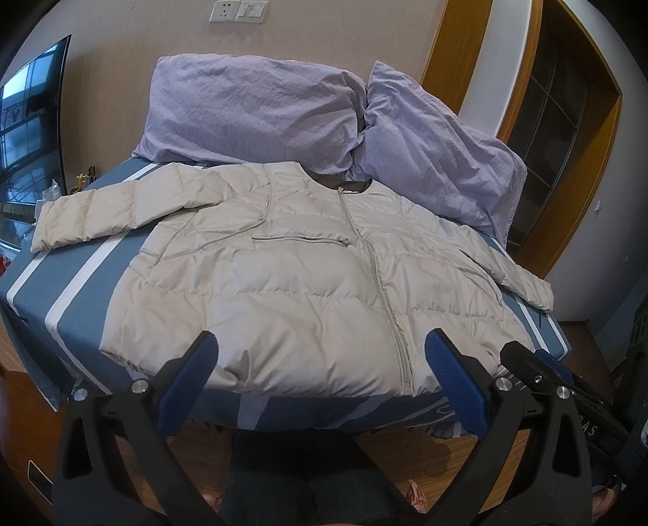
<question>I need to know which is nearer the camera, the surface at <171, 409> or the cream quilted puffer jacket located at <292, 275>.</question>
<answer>The surface at <171, 409></answer>
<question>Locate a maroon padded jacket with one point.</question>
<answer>Maroon padded jacket not found</answer>
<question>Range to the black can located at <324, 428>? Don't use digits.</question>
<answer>Black can not found</answer>
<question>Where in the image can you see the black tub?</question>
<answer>Not in this picture</answer>
